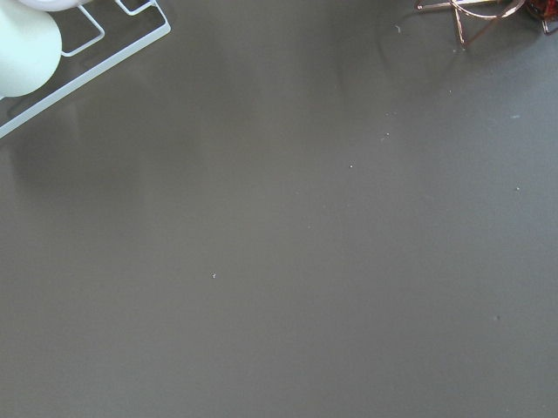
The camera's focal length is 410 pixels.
distance camera point [10, 322]
[centimeters] The estimated depth of point [10, 322] from the camera is 38.0 cm.
Estimate the real-world distance between point [176, 392] and point [267, 278]. [centimeters] The distance separating point [176, 392] and point [267, 278] is roughly 13.7 cm.
Measure point [10, 322] to point [258, 273], straight line. [centimeters] A string stretched from point [10, 322] to point [258, 273] would measure 23.8 cm.
Give me the range from the camera to point [157, 83]. [centimeters] Point [157, 83] has a depth from the camera of 39.3 cm.
How far off is point [464, 300] from whoever took this picture in centimeters? Looking through the camera, point [464, 300] is about 39.6 cm away.
How far away does point [426, 61] sit from the point where this was shot in centimeters? Relative to the camera, point [426, 61] sits at a depth of 40.5 cm.
Point [176, 392] — depth in centimeters? Looking through the camera, point [176, 392] is about 38.4 cm away.
how far away is point [258, 273] from the camera in this shot
[centimeters] Along the camera's viewing axis, point [258, 273] is 39.1 cm out.
